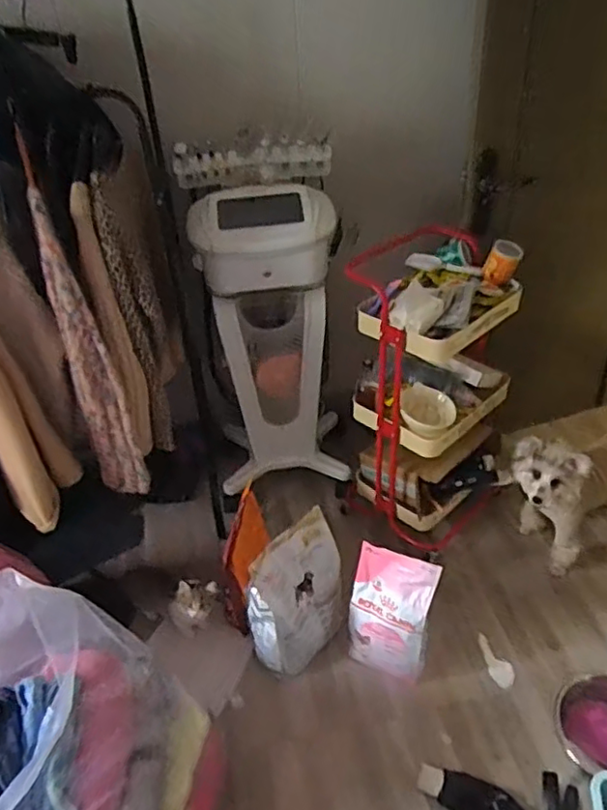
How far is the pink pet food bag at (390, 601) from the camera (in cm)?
154.7
